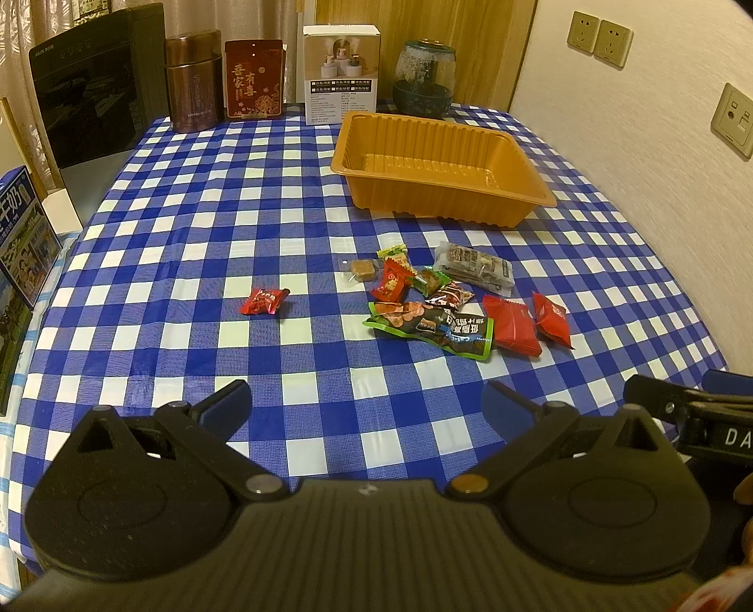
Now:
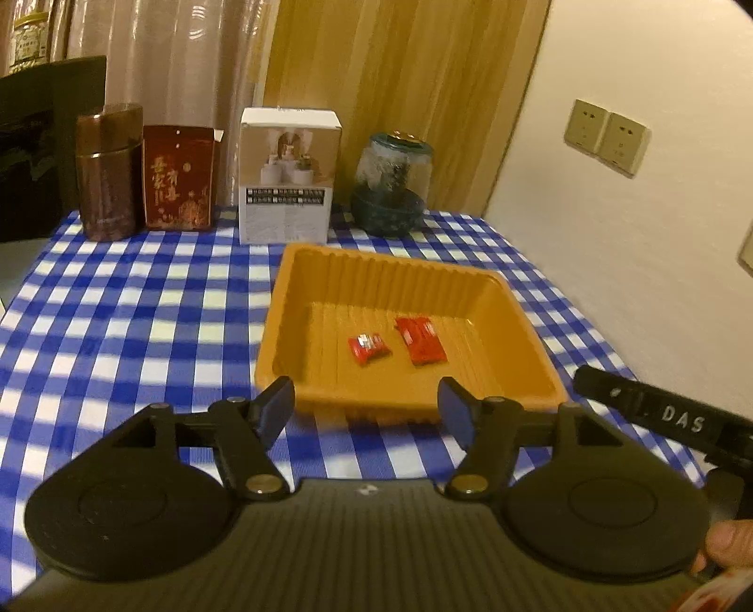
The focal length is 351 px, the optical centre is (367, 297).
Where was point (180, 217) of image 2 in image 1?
[257, 108]
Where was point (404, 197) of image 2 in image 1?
[434, 87]
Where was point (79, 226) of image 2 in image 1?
[167, 126]
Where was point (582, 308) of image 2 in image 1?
[588, 176]
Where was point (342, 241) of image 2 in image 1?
hidden
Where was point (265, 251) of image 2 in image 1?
[326, 128]
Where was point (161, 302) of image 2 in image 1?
[250, 159]
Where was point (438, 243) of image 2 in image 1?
hidden
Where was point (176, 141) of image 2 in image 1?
[252, 52]
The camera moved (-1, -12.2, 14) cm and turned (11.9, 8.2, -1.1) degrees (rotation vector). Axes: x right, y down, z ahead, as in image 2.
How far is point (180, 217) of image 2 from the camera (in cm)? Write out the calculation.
Same point in image 1: (257, 108)
Lens distortion: too large to triangulate
Estimated depth: about 45.9 cm
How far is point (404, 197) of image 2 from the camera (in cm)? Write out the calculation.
Same point in image 1: (434, 87)
Lens distortion: too large to triangulate
Estimated depth: about 53.8 cm
